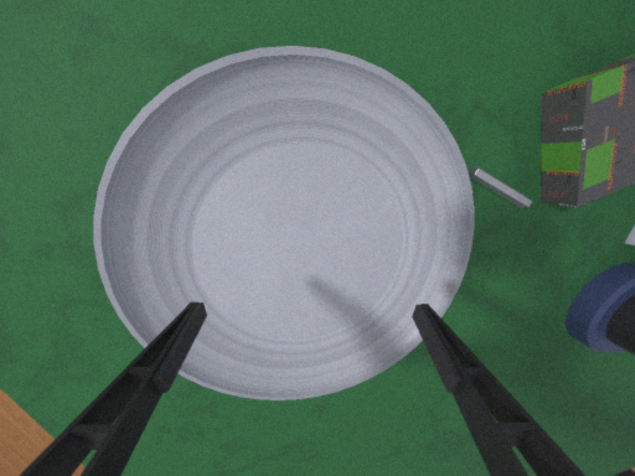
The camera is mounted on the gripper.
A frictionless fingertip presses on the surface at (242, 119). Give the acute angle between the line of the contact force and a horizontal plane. About 67 deg
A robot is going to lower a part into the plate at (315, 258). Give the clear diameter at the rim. About 20.9 centimeters
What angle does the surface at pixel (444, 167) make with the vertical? About 52 deg
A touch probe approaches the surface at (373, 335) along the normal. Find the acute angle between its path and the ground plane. About 67 deg
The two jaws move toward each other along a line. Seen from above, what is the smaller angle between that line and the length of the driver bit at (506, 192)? About 23 deg
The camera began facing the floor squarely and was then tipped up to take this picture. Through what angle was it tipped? About 21 deg
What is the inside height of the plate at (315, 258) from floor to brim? About 1.9 centimeters
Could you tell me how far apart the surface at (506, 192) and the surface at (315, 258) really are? About 13.9 centimeters
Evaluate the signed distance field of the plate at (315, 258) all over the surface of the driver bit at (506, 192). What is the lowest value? About 2.0 centimeters
